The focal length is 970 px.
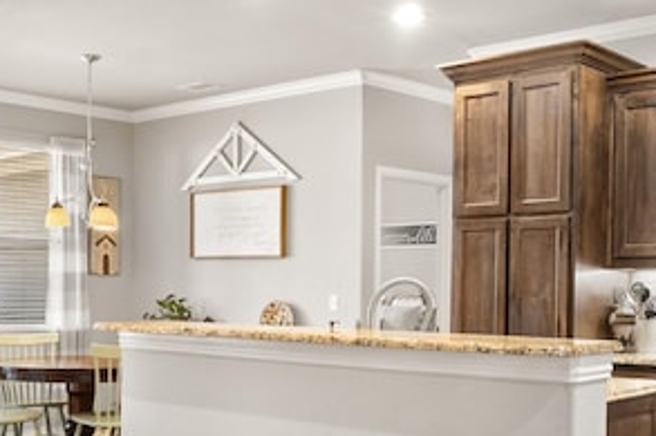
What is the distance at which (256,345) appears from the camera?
3.58 meters

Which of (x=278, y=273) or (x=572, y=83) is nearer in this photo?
(x=572, y=83)

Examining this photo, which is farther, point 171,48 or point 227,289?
point 227,289

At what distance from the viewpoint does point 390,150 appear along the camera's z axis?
7.10m

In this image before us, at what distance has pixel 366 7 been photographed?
17.6 ft

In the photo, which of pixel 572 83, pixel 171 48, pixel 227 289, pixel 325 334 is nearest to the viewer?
pixel 325 334

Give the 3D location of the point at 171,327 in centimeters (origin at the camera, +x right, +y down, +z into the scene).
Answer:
(-63, 44, 387)

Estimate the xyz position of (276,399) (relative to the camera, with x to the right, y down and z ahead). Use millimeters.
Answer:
(-188, 662, 3515)

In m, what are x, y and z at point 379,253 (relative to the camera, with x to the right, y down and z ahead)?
(0.37, 0.26, 6.97)

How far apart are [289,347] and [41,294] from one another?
4.82 m

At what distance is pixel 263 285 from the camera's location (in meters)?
7.45

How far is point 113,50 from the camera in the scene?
6.38 metres

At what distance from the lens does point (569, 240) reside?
5.01 metres

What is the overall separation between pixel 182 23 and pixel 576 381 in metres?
3.71

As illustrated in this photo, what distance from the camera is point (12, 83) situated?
7427 millimetres

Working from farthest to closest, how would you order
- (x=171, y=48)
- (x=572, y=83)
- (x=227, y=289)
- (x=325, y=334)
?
1. (x=227, y=289)
2. (x=171, y=48)
3. (x=572, y=83)
4. (x=325, y=334)

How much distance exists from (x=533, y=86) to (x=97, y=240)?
4293 mm

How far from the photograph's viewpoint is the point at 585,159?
5.09 metres

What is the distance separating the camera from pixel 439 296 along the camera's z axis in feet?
25.2

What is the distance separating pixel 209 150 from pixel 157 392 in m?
4.21

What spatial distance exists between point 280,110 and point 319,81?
1.52 feet

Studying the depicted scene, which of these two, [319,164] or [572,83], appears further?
[319,164]

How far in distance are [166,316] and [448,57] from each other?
317cm
